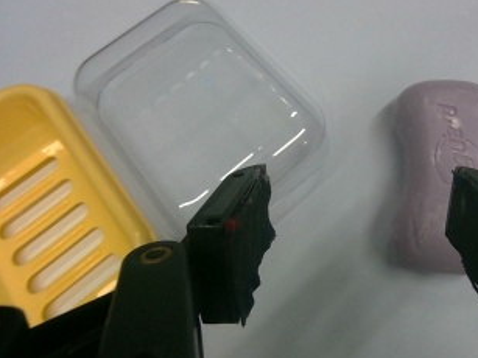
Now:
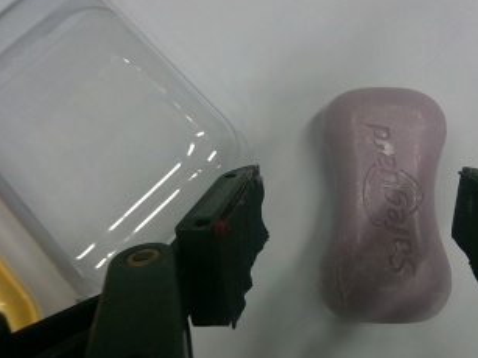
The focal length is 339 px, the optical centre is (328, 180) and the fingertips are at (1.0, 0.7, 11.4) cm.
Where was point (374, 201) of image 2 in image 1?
[445, 164]
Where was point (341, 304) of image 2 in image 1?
[416, 250]
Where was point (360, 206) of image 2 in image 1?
[433, 167]
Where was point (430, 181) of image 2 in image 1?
out of view
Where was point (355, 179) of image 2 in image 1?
[428, 146]
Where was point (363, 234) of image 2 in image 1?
[436, 190]
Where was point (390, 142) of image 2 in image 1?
[457, 118]
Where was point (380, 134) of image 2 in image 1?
[449, 111]
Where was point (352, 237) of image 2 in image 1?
[426, 193]
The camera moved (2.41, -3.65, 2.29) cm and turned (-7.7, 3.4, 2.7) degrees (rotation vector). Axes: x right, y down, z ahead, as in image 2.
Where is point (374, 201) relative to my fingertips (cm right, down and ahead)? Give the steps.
In image 1: (445, 164)
Lens distortion: small
With the camera's turn undone = (445, 164) rotated by (7.7, -3.4, -2.7) degrees = (423, 113)
Parallax in y = 113 − 201 = -88 px
Pixels from centre = 113 − 180 = -67 px
Depth = (focal length × move down − pixels from centre × move ahead) / parallax = (339 × (-3.65) − (-67) × 2.29) / (-88) = (-1237.35 − (-153.43)) / (-88) = -1083.92 / (-88) = 12.3 cm
Right of the camera = (x − centre x) × depth / focal length = (374 − 328) × 12.3 / 339 = 1.7 cm
Down from the camera = (y − centre y) × depth / focal length = (201 − 180) × 12.3 / 339 = 0.8 cm
From the fingertips = (right, down, depth) − fingertips = (1.7, 0.8, 12.3) − (1.0, 0.7, 11.4) = (0.7, 0.1, 0.9) cm
Between the fingers? maybe
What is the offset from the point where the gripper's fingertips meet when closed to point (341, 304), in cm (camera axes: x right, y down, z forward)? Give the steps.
In image 1: (416, 250)
Lens distortion: small
With the camera's turn undone = (416, 250) rotated by (7.7, -3.4, -2.7) degrees = (396, 199)
Parallax in y = 199 − 304 = -105 px
Pixels from centre = 199 − 180 = 19 px
Depth = (focal length × move down − pixels from centre × move ahead) / parallax = (339 × (-3.65) − 19 × 2.29) / (-105) = (-1237.35 − 43.51) / (-105) = -1280.86 / (-105) = 12.2 cm
Right of the camera = (x − centre x) × depth / focal length = (341 − 328) × 12.2 / 339 = 0.5 cm
Down from the camera = (y − centre y) × depth / focal length = (304 − 180) × 12.2 / 339 = 4.5 cm
From the fingertips = (right, down, depth) − fingertips = (0.5, 4.5, 12.2) − (1.0, 0.7, 11.4) = (-0.5, 3.8, 0.8) cm
Between the fingers? no
